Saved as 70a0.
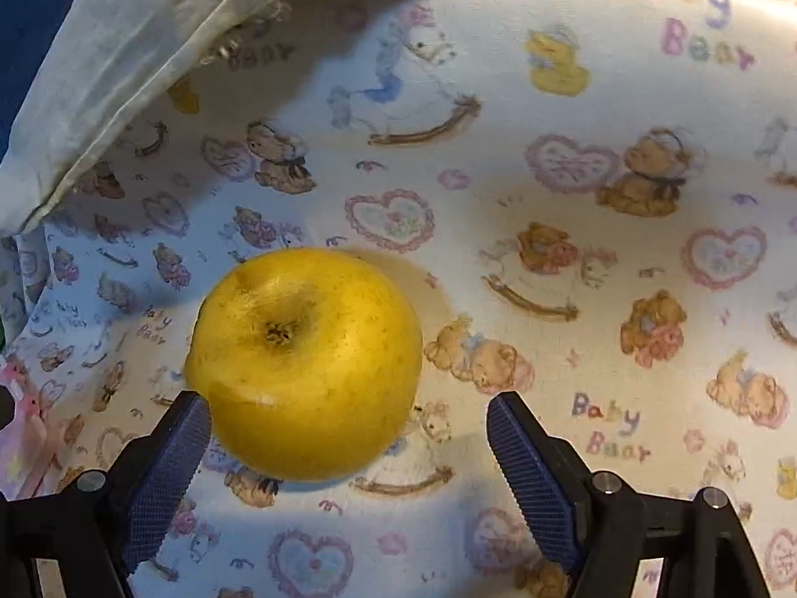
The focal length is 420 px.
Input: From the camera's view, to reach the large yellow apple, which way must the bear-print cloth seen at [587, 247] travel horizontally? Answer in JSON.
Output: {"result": "left"}
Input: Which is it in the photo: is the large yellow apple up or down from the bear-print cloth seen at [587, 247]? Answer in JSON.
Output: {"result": "down"}
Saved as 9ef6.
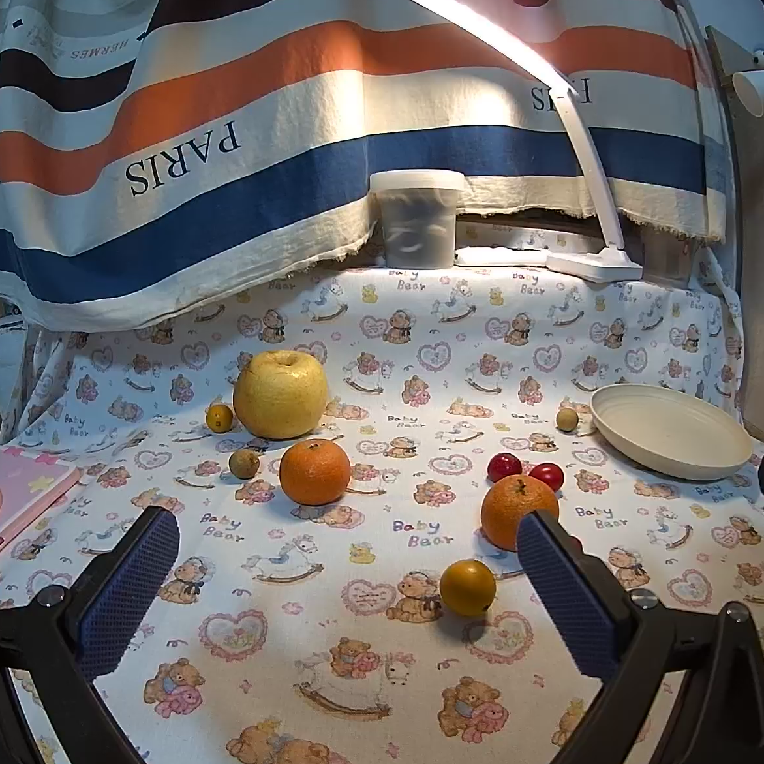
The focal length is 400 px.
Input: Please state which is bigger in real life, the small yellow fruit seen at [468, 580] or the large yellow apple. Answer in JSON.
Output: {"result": "large yellow apple"}
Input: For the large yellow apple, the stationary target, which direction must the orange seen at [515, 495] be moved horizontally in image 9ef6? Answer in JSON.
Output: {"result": "left"}
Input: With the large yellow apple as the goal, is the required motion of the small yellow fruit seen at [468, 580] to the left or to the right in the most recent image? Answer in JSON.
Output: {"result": "left"}
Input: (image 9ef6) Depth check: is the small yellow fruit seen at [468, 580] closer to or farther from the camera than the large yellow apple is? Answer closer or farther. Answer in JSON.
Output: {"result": "closer"}
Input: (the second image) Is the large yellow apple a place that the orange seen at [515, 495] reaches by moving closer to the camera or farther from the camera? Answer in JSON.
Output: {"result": "farther"}
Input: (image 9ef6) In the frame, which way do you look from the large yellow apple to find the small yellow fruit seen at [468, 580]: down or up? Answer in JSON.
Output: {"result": "down"}
